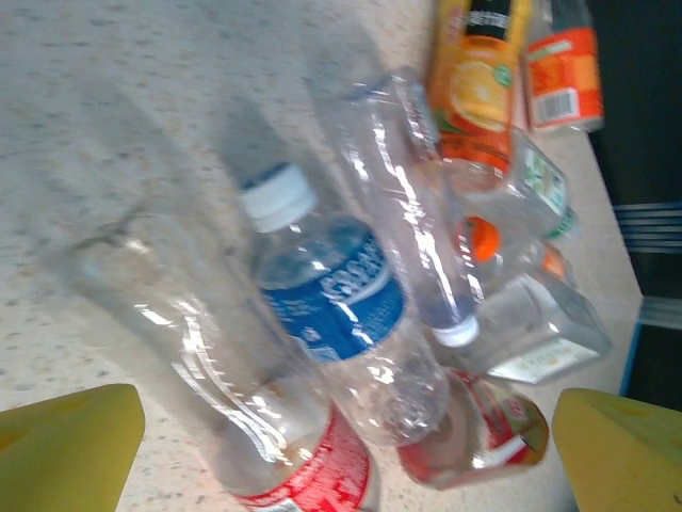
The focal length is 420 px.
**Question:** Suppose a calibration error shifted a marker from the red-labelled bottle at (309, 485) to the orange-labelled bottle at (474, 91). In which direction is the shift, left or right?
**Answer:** Right

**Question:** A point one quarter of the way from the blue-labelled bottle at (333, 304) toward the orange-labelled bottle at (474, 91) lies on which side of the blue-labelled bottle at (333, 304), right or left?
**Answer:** Right

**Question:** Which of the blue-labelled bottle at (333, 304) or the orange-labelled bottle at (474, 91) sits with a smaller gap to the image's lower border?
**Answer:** The blue-labelled bottle

